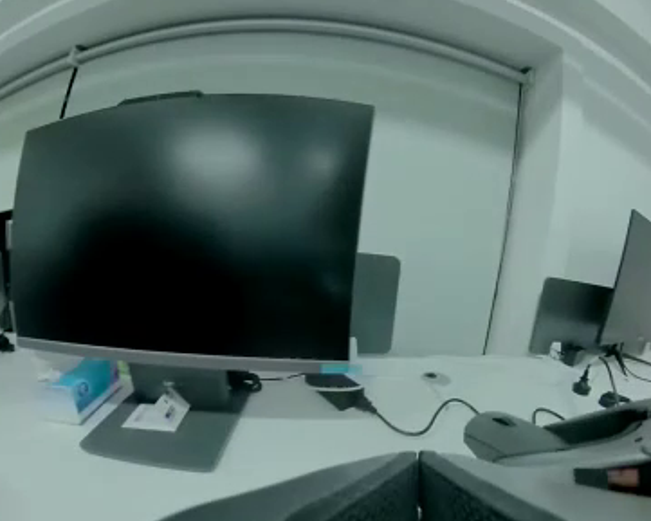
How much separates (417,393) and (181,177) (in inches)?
19.73

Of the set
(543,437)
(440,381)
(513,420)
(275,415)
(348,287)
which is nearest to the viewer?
(543,437)

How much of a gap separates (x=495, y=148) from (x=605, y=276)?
620 millimetres

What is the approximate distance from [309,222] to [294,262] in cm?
4.6

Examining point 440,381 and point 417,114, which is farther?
point 417,114

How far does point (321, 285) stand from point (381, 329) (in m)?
0.348

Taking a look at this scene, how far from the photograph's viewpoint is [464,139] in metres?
0.839

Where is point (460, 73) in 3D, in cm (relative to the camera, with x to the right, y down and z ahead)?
(42.0, -69.1, 82.7)

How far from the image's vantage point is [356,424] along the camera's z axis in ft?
1.210

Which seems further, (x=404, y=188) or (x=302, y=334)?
(x=404, y=188)

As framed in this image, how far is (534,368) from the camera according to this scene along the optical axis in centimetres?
52.8

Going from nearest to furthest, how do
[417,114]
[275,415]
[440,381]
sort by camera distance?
[275,415]
[440,381]
[417,114]

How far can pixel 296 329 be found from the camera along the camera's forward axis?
31.4 cm

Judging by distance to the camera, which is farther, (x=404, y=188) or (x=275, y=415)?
(x=404, y=188)

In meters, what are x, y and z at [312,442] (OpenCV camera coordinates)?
(-0.031, 0.247, 0.332)

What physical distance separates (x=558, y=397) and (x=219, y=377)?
652 millimetres

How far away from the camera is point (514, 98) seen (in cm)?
81.4

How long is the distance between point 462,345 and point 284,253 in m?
0.838

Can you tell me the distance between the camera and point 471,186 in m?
0.845

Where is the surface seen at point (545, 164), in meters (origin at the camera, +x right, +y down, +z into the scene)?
(0.655, -0.343, 0.676)

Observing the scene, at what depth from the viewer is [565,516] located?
2.7 cm

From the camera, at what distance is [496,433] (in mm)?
133

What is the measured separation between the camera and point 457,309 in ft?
2.857
